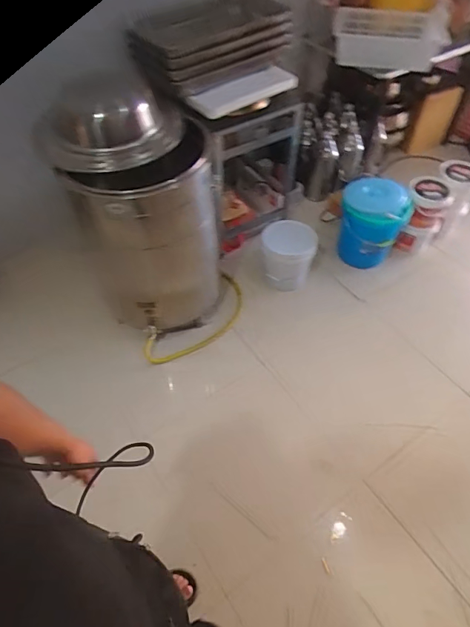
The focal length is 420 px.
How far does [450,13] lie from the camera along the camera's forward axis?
6.006ft

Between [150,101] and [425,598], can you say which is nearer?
[150,101]

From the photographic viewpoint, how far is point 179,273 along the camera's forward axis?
146.1 cm

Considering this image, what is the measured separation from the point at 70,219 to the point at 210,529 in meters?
1.07

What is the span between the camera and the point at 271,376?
166.5cm

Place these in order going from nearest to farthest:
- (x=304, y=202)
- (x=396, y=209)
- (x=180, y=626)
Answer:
1. (x=180, y=626)
2. (x=396, y=209)
3. (x=304, y=202)

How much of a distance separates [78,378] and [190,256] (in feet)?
2.26

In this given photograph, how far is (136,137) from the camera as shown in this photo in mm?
1177

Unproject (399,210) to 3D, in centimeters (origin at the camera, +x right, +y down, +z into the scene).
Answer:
(69.2, -43.2, 176.4)

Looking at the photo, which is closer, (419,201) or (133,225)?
(133,225)

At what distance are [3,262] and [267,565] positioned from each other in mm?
1326

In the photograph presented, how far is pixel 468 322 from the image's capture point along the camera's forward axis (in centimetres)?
184.3

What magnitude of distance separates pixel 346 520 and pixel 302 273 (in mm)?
975

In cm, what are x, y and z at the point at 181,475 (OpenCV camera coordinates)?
(-18.4, 56.1, 145.1)

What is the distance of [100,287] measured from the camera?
1508 millimetres

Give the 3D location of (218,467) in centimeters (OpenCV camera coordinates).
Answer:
(-5.9, 54.0, 147.1)

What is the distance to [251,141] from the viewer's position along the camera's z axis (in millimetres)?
1599

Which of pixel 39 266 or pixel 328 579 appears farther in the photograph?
pixel 39 266

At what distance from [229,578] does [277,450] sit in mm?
432

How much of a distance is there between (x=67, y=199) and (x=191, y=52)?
0.54 meters

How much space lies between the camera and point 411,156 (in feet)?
7.90

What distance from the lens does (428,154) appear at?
2413mm

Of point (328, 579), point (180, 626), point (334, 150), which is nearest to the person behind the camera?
point (180, 626)
